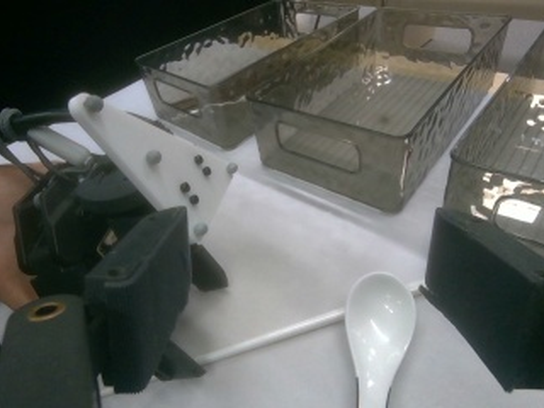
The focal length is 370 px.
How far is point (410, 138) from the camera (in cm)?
25.8
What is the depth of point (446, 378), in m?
0.210
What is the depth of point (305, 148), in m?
0.327
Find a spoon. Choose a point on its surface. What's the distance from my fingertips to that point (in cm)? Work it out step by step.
Where the fingertips would meet: at (304, 226), depth: about 11.2 cm
Spoon: at (381, 305), depth: about 23.9 cm
Forward = object depth - fingertip depth = 23.9 - 11.2 = 12.7 cm
Right of the fingertips: about 6.0 cm
Down from the fingertips: about 5.9 cm
Straight-line distance = sqrt(forward^2 + right^2 + down^2) = sqrt(12.7^2 + 6.0^2 + 5.9^2) = 15.2 cm
